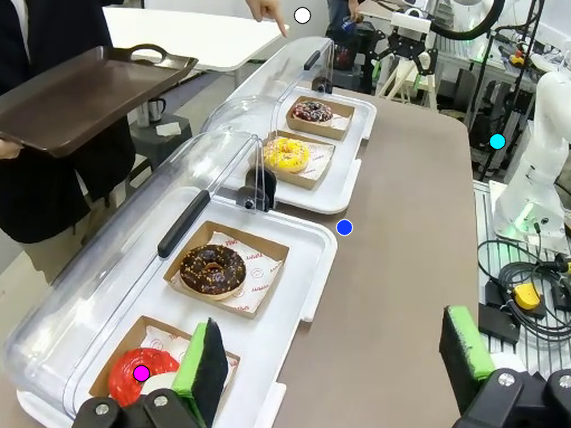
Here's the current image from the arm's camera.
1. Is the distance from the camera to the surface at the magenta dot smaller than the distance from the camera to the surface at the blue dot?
Yes.
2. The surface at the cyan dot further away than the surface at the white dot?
No.
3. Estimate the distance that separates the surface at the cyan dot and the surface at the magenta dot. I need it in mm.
2340 mm.
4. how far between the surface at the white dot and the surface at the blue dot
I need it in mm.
2958 mm.
